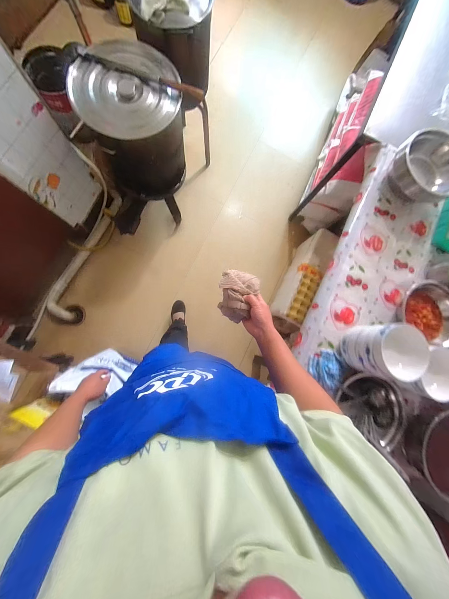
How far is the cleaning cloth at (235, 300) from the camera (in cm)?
54.5
